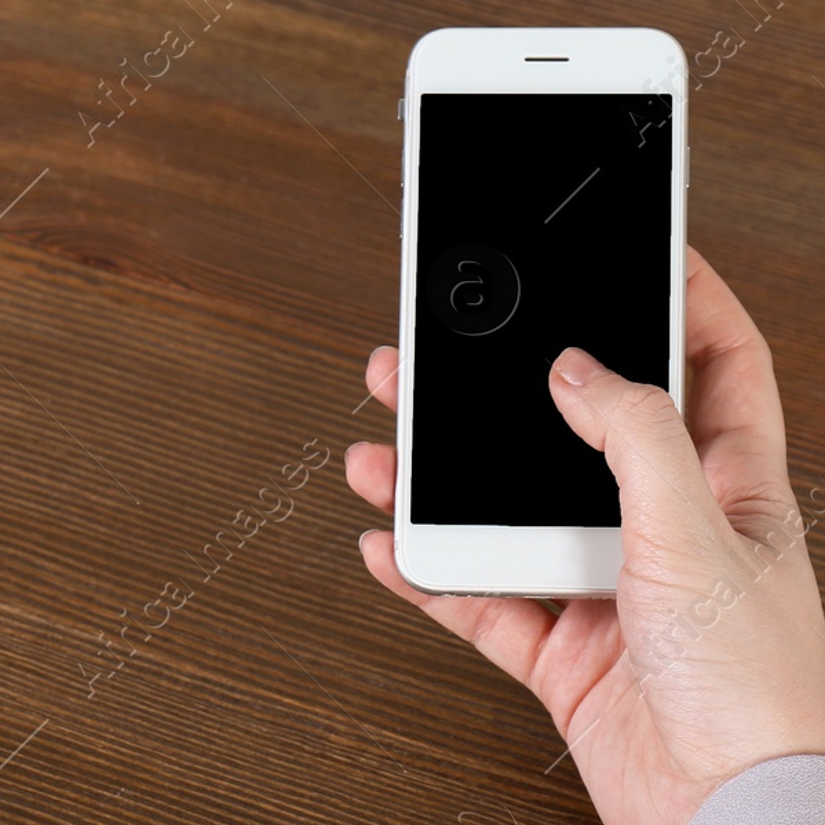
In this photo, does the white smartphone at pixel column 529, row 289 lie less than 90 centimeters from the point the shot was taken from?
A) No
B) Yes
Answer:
B)
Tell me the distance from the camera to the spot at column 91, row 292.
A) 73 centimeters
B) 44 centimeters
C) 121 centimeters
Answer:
B)
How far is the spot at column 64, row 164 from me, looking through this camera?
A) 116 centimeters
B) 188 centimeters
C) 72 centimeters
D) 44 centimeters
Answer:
D)
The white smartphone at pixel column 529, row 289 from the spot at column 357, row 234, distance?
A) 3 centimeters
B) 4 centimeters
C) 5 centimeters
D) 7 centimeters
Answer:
D)
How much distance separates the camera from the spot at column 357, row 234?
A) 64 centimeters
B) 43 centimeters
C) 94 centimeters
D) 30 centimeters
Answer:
B)
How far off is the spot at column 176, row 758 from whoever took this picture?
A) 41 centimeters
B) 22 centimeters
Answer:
A)
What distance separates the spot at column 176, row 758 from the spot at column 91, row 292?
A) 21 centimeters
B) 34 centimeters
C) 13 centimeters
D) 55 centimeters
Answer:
C)
